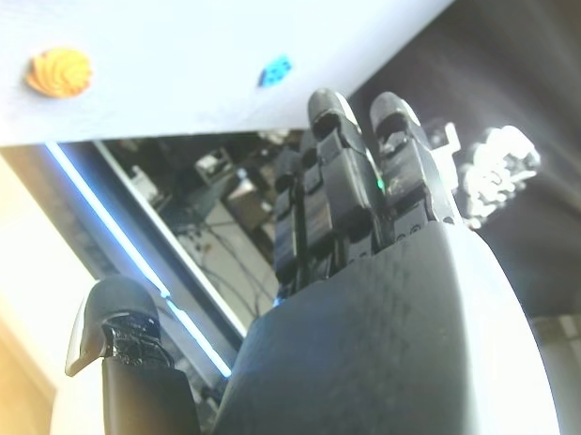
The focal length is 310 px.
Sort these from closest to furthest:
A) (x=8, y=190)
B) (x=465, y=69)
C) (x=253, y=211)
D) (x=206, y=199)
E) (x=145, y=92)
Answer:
(x=145, y=92), (x=8, y=190), (x=465, y=69), (x=206, y=199), (x=253, y=211)

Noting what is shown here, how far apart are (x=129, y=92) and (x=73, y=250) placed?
0.28 metres

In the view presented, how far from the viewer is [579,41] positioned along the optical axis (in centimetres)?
70.4

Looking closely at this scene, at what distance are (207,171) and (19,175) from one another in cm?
106.2

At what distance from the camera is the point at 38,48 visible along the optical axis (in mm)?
216

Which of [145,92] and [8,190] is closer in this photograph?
[145,92]

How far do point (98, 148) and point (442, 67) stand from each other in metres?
0.90

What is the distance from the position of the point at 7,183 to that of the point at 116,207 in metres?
0.14

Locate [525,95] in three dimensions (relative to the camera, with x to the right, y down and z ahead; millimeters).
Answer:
(661, -347, 829)

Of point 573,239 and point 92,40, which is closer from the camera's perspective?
point 92,40

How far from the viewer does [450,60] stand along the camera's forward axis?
0.87m

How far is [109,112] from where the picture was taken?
0.31 metres

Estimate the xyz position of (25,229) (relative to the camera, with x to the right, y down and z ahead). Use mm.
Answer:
(-366, 17, 449)

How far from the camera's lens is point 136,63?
0.28m

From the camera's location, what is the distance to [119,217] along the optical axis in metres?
0.53

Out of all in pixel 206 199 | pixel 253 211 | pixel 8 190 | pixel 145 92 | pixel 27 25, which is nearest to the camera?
pixel 27 25

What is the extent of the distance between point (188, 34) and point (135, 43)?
0.164 feet

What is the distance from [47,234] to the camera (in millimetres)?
457

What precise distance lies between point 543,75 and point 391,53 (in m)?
0.43

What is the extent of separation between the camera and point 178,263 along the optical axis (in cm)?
54.1

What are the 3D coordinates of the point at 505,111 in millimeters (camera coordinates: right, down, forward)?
(633, -315, 874)

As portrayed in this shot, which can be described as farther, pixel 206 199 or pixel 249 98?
pixel 206 199

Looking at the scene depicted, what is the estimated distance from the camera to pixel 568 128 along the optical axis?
81.5 centimetres
